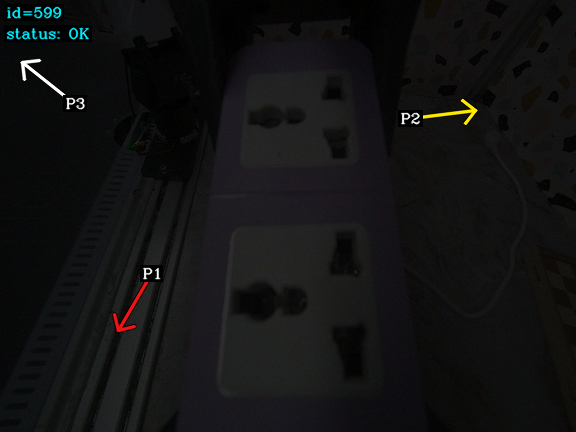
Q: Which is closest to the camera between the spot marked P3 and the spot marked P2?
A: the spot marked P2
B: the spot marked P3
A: B
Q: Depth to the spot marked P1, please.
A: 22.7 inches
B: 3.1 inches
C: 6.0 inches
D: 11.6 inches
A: D
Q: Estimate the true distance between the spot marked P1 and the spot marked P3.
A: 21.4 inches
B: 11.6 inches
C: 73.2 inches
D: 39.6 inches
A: A
